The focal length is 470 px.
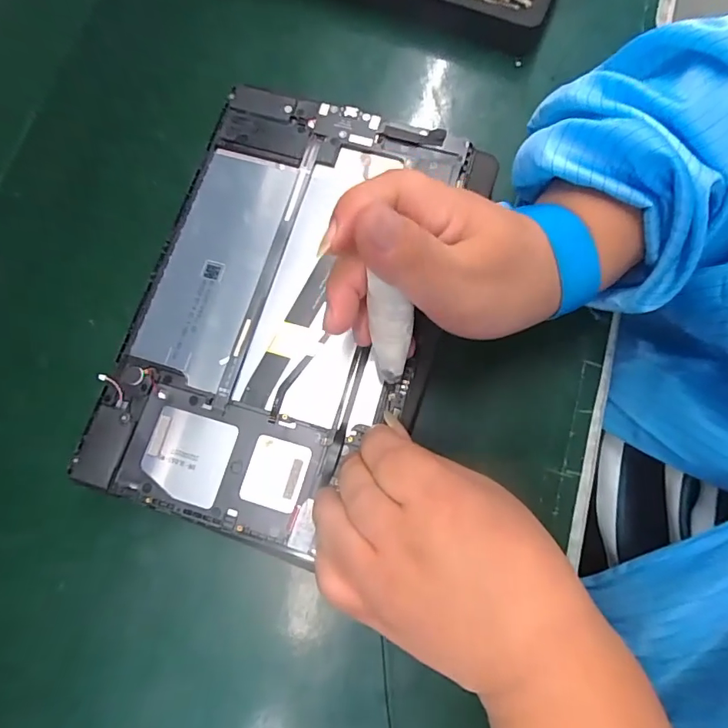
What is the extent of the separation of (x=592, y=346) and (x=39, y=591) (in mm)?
325

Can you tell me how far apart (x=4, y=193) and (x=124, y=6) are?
155 millimetres

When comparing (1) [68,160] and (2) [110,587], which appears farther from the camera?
(1) [68,160]

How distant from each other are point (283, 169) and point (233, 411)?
14.1 cm

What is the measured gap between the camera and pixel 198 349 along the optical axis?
0.815 feet

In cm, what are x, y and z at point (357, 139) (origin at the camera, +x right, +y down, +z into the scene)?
(-0.4, -12.9, 27.2)

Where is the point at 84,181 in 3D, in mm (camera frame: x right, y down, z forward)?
(-177, -116, 300)

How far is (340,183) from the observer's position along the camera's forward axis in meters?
0.269

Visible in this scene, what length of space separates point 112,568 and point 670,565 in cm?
26.9

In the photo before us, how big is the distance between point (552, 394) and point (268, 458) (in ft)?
0.526

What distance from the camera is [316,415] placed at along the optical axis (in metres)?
0.236

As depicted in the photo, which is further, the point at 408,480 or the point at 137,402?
the point at 137,402

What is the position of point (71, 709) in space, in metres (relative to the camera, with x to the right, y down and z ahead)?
(-0.144, 0.170, 0.233)

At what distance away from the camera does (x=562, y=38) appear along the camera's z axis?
1.083 ft

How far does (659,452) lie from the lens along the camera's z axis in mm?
232

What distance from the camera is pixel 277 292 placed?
0.254 m

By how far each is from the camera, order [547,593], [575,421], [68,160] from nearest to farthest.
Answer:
[547,593] → [575,421] → [68,160]

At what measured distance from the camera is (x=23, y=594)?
0.803 ft

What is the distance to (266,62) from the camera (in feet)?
1.064

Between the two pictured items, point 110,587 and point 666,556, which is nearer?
point 666,556

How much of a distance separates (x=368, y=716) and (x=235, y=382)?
17.5cm

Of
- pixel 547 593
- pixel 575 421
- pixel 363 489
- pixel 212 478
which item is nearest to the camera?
pixel 547 593

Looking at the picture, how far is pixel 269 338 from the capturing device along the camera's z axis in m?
0.249
